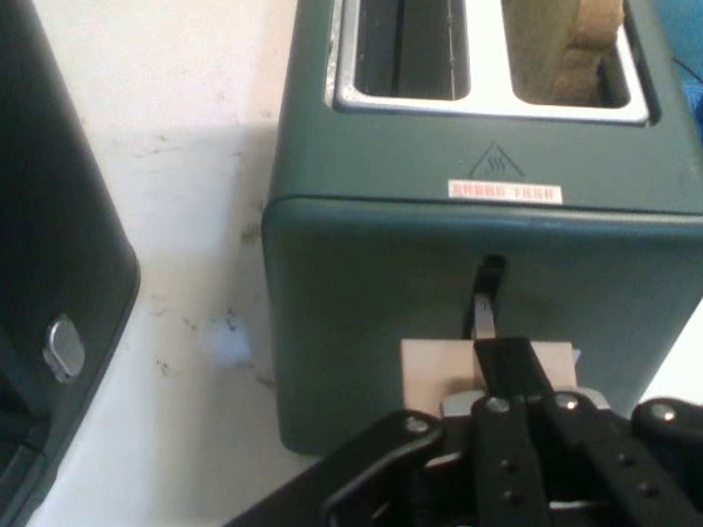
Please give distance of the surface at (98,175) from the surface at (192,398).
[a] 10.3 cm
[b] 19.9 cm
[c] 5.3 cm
[a]

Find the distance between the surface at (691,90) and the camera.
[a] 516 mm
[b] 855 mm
[b]

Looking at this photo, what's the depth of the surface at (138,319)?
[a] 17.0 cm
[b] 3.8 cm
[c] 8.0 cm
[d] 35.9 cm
[d]

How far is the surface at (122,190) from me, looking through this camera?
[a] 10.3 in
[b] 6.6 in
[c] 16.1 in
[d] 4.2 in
[c]

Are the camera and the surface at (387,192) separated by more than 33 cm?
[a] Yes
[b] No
[b]

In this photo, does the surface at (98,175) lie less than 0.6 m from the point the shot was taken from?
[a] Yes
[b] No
[a]

